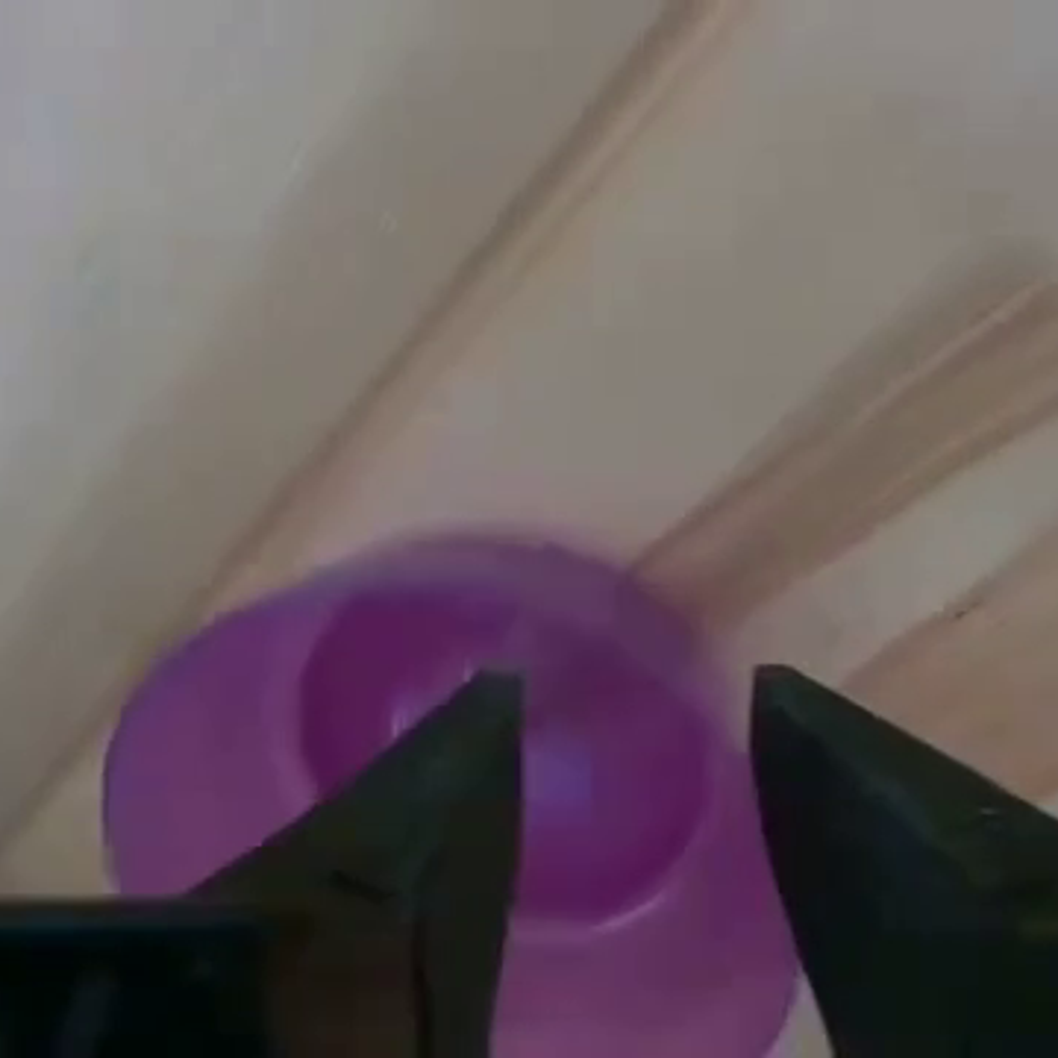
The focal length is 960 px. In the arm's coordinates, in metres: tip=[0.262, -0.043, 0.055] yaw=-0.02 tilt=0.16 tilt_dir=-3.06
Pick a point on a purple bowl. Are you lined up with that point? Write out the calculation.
Purple bowl: at (650, 968)
Spot straight below the gripper: (669, 512)
Gap right in the picture ≈ 0.000 m
Gap up in the picture ≈ -0.098 m
Picture right, in the arm's axes = (cos(yaw), sin(yaw)) = (cos(-0.02), sin(-0.02)) = (1.000, -0.020)
Picture up, in the arm's axes = (-sin(yaw), cos(yaw)) = (0.020, 1.000)
Move = gap right × picture right + gap up × picture up = 0.000 × (1.000, -0.020) + (-0.098) × (0.020, 1.000) = (-0.002, -0.098) m
New position = tip + move = (0.262, -0.043) + (-0.002, -0.098) = (0.260, -0.141) m
Length of the move = √((-0.002)² + (-0.098)²) = 0.098 m
Lined up (within 0.02 m)? 0.098 ≥ 0.02, so no
